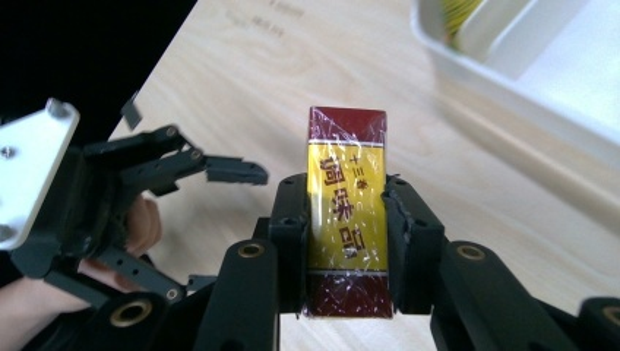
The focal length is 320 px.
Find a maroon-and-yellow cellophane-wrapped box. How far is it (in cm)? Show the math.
Position in the image: (347, 242)
Edges: (348, 108), (348, 316)
Apparent size = 316 - 108 = 208 px
Physical size ≈ 6.4 cm
Distance = focal length × physical size / apparent size = 320 × 6.4 / 208 = 9.8 cm
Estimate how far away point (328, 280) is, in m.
0.089
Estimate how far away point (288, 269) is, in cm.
7.7
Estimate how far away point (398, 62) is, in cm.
24.6
